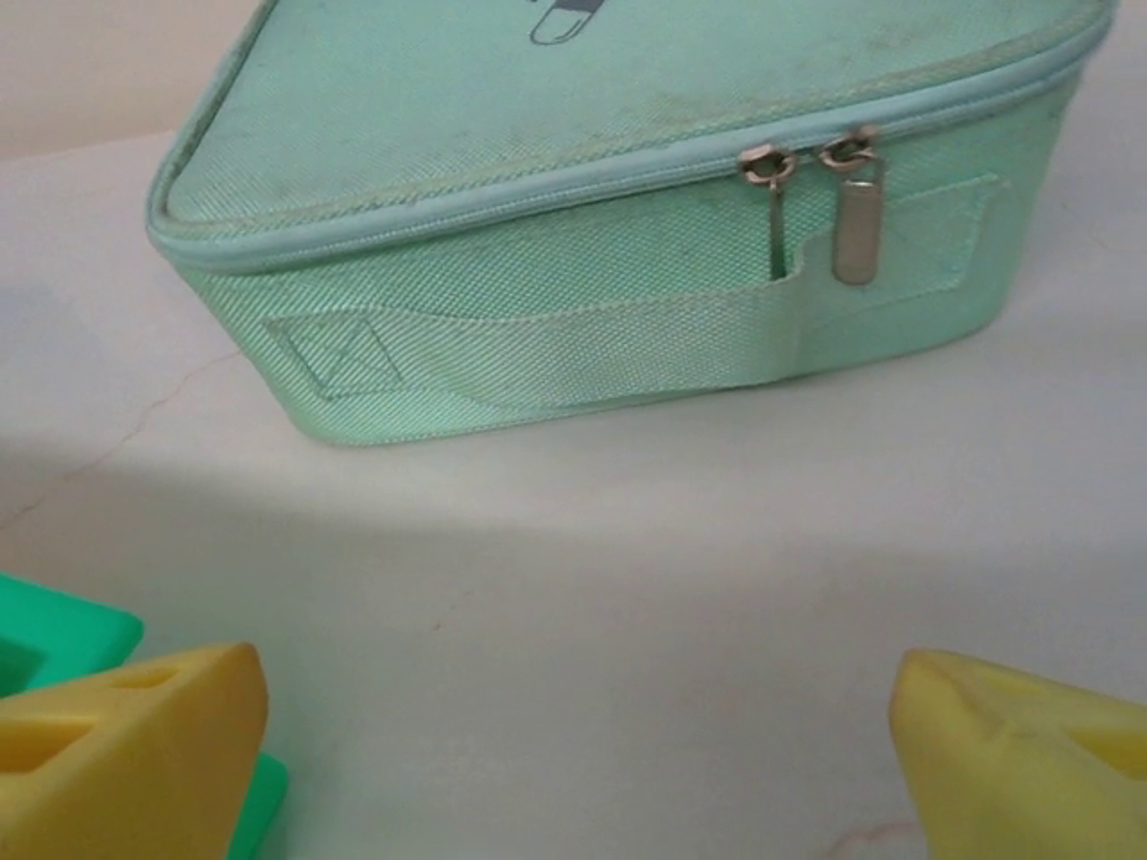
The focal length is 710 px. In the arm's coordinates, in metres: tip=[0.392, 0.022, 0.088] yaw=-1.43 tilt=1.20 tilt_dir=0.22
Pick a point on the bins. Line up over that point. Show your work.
Bins: pixel (54, 635)
Where the gripper would land: (650, 820)
Offset right in the image ≈ -0.092 m
Offset up in the image ≈ 0.014 m
Image right, in the arm's axes = (cos(yaw), sin(yaw)) = (cos(-1.43), sin(-1.43)) = (0.140, -0.990)
Image up, in the arm's axes = (-sin(yaw), cos(yaw)) = (0.990, 0.140)
Move = offset right × image right + offset up × image up = -0.092 × (0.140, -0.990) + 0.014 × (0.990, 0.140) = (0.001, 0.093) m
Target = tip + move = (0.392, 0.022) + (0.001, 0.093) = (0.393, 0.115) m
Distance to move = √(0.001² + 0.093²) = 0.093 m
Already lined up (within 0.02 m)? 0.093 ≥ 0.02, so no
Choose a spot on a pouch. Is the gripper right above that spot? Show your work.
Pouch: pixel (592, 267)
Where the gripper would land: (650, 820)
Offset right in the image ≈ 0.000 m
Offset up in the image ≈ 0.110 m
Image right, in the arm's axes = (cos(yaw), sin(yaw)) = (cos(-1.43), sin(-1.43)) = (0.140, -0.990)
Image up, in the arm's axes = (-sin(yaw), cos(yaw)) = (0.990, 0.140)
Move = offset right × image right + offset up × image up = 0.000 × (0.140, -0.990) + 0.110 × (0.990, 0.140) = (0.109, 0.015) m
Target = tip + move = (0.392, 0.022) + (0.109, 0.015) = (0.501, 0.037) m
Distance to move = √(0.109² + 0.015²) = 0.110 m
Lined up (within 0.02 m)? 0.110 ≥ 0.02, so no
